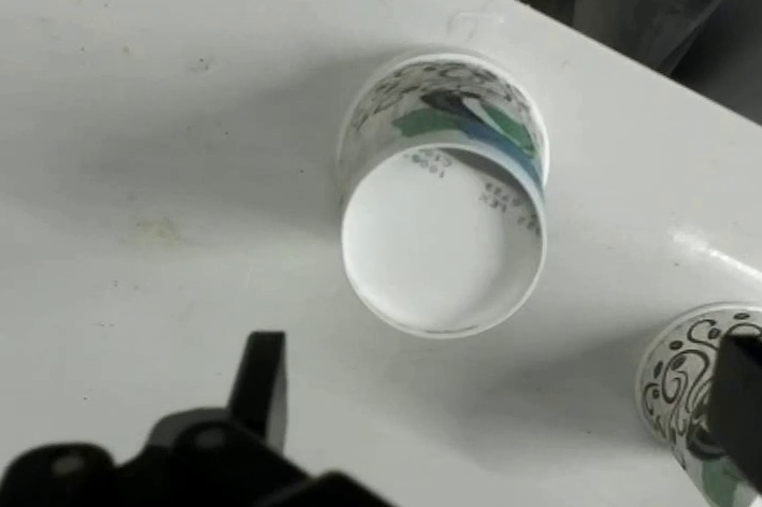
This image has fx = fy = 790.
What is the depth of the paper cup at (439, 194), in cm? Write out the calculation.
Actual span ≈ 6.4 cm
Edge pixels: (342, 194), (543, 194)
Apparent span = 543 − 342 = 201 px
Depth = focal length × actual span ÷ apparent span = 790 × 6.4 ÷ 201 = 25.2 cm
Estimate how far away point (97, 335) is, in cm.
42.3
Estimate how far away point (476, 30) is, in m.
0.349
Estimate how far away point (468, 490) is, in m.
0.435
